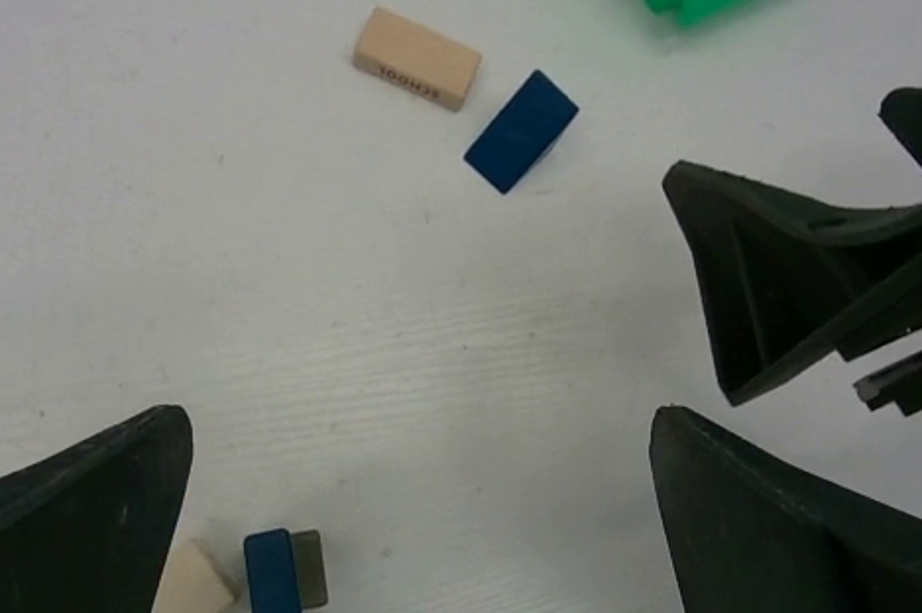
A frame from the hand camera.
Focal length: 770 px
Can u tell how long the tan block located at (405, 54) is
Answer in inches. 2.3
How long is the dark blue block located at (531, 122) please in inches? 2.3
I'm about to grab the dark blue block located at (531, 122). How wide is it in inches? 1.1
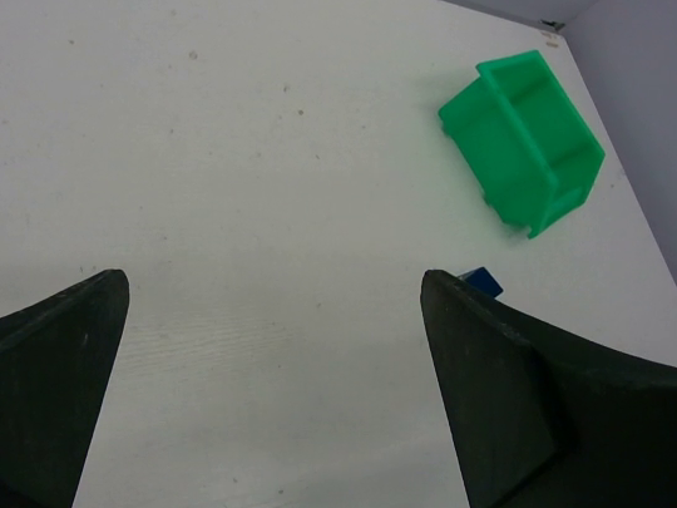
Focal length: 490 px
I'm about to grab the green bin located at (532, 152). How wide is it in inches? 5.3
